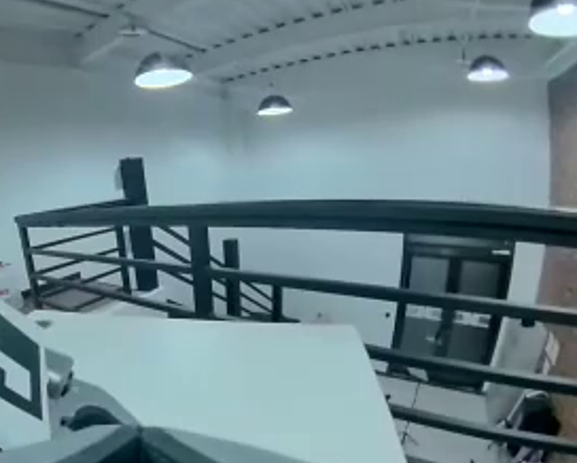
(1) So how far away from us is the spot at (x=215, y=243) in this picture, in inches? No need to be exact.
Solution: 198
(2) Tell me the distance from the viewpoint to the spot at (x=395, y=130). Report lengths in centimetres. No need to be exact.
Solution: 534
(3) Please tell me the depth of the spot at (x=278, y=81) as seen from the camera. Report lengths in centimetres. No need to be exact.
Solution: 552
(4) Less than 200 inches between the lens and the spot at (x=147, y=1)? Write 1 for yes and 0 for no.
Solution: 1
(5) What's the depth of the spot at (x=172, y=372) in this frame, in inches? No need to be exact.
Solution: 18
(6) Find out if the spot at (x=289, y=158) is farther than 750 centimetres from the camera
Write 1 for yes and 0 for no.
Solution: 0
